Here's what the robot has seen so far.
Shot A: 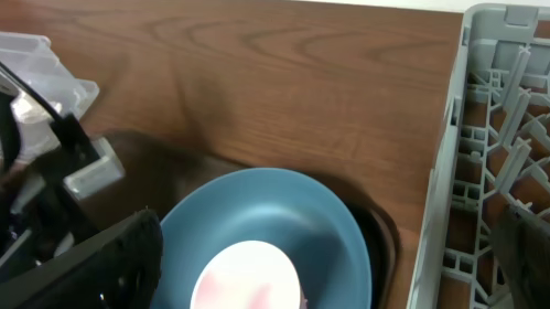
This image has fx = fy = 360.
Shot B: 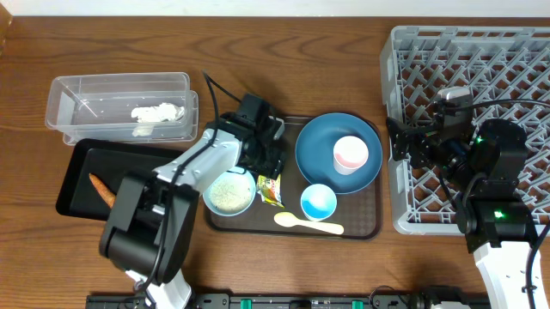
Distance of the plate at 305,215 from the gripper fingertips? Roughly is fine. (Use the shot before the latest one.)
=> approximately 26 centimetres
